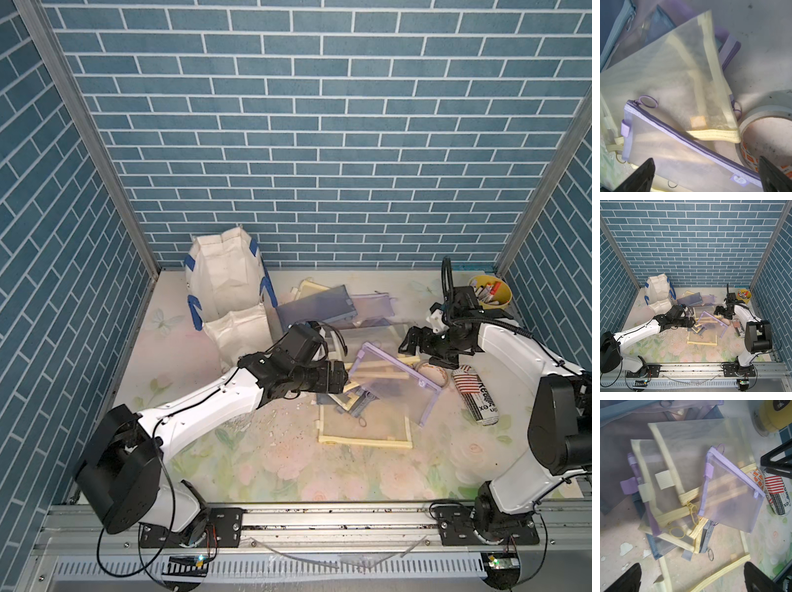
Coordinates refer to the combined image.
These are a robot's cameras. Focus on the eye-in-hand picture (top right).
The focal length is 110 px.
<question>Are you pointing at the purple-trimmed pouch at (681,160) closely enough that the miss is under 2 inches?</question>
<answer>No.</answer>
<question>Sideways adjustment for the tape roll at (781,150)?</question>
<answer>Right: 4.1 inches.</answer>
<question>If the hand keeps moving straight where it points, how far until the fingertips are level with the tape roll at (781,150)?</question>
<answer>1.6 inches.</answer>
